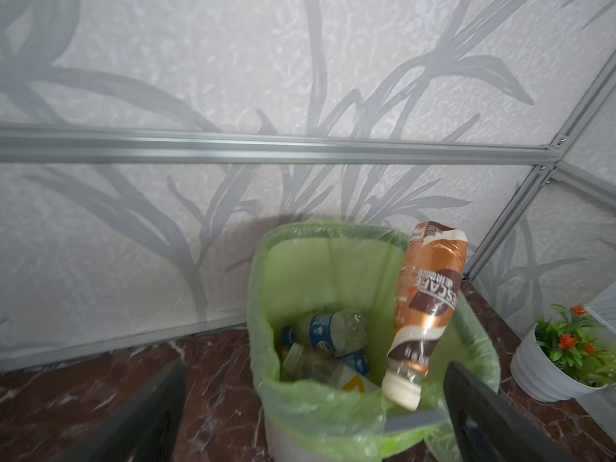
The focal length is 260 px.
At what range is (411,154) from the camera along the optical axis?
0.452m

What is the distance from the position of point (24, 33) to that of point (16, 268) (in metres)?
0.311

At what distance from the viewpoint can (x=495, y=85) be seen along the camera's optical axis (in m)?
0.465

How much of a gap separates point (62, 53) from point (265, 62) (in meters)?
0.214

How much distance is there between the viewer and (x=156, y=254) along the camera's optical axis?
461 mm

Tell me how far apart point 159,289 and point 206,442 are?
0.262 meters

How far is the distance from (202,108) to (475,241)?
798 millimetres

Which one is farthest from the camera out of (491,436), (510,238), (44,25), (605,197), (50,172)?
(510,238)

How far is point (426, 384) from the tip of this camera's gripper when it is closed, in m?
0.202

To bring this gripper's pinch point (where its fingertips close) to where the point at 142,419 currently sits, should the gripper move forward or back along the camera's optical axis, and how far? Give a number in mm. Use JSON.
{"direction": "back", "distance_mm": 21}

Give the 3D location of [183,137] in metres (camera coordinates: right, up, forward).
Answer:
(-0.162, 0.114, 0.343)

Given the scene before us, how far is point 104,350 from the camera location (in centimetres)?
51.6

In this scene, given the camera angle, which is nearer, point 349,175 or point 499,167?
point 349,175

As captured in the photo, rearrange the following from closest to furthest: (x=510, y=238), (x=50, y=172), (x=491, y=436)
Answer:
(x=491, y=436) → (x=50, y=172) → (x=510, y=238)

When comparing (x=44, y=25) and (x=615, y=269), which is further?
(x=615, y=269)

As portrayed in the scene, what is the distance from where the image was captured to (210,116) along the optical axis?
0.357 meters

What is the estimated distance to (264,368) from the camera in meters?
0.226

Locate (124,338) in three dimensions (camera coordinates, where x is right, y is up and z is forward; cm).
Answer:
(-37.2, -20.5, 53.8)

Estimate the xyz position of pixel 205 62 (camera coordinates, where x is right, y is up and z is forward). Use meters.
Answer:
(-0.125, 0.192, 0.320)

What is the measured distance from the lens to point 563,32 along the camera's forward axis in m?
0.440

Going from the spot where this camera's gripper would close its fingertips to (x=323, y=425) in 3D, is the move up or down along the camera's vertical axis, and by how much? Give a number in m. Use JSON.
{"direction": "down", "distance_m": 0.089}

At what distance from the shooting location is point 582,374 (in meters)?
0.492

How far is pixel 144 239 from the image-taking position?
1.430 feet

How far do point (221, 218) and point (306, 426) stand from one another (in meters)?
0.341

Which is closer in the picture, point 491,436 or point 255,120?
point 491,436

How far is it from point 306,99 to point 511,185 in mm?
609

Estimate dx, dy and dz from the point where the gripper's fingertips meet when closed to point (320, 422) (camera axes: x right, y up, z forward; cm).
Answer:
(0.8, -8.7, 10.6)
